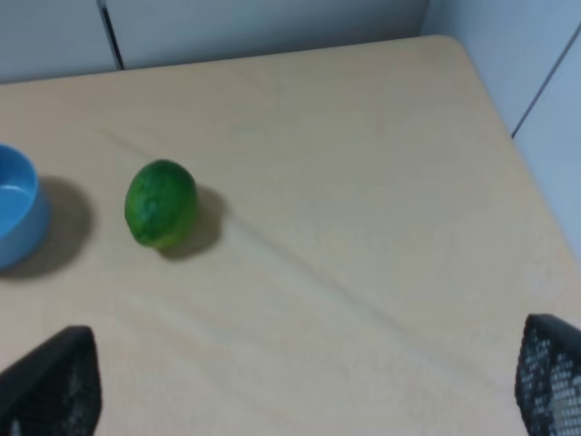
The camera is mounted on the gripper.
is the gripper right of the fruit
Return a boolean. true
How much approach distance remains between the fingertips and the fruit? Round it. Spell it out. thirty-five centimetres
